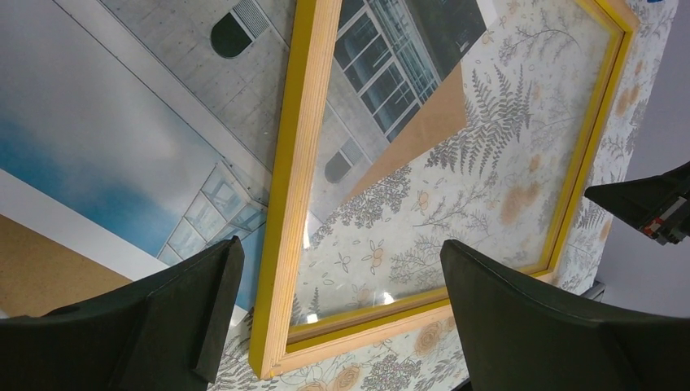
### In the photo, does the pane seen at x=369, y=61 appear to the left of the hand?
No

### Compute the distance along the gripper's forward axis from the finger tips to the pane seen at x=369, y=61. (in centimetres) Use a full sentence.
Along the gripper's pointing direction, the pane seen at x=369, y=61 lies ahead of the fingertips by 12.4 centimetres.

